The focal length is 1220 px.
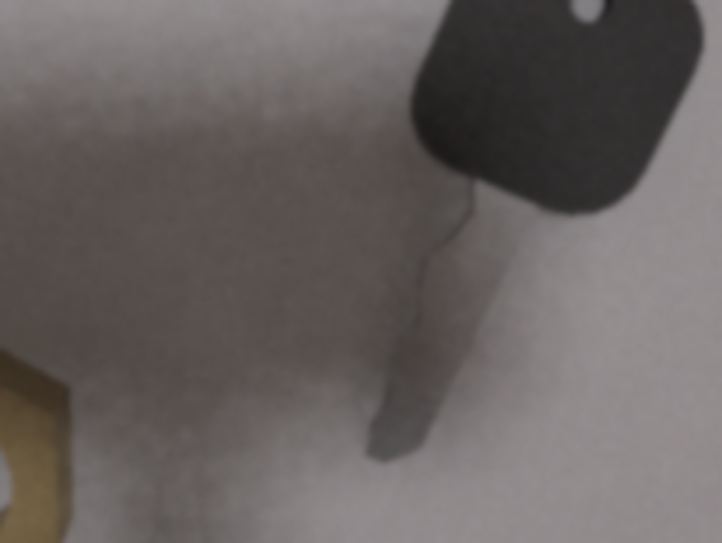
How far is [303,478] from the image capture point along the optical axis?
5.35 inches

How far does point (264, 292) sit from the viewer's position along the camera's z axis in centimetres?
13.3

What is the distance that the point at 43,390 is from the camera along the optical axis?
12.4 cm

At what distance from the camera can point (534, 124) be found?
0.426ft

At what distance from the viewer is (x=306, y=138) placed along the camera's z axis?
0.13 meters

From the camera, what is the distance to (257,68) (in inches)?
5.10

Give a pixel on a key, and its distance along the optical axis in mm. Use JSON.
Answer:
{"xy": [530, 131], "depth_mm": 130}
